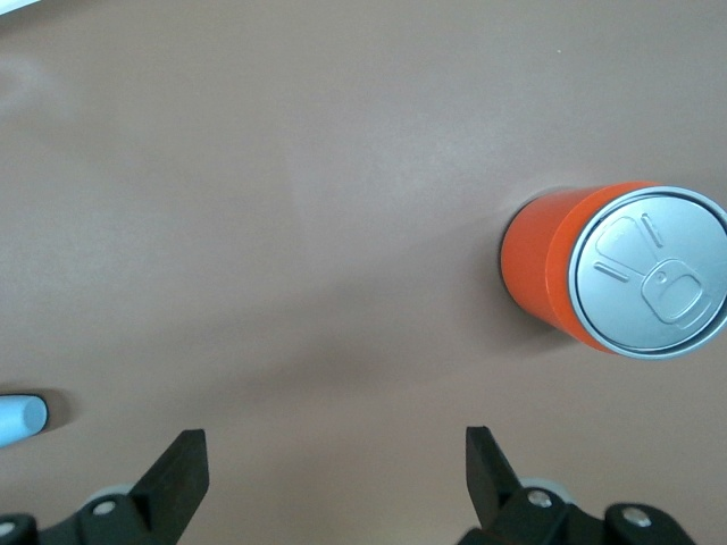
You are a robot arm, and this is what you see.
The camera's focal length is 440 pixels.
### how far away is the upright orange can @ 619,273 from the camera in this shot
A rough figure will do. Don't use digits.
forty-one centimetres

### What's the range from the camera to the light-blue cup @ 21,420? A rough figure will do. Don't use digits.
sixty centimetres

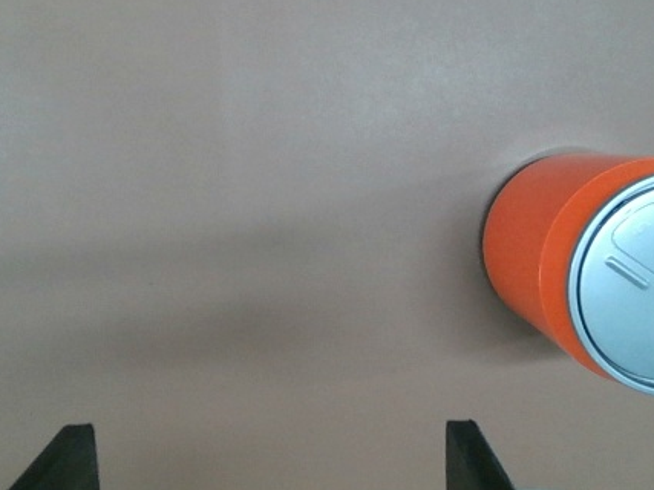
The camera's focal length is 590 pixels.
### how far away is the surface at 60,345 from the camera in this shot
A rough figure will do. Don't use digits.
sixty-four centimetres

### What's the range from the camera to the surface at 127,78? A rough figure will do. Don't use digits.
fifty-nine centimetres

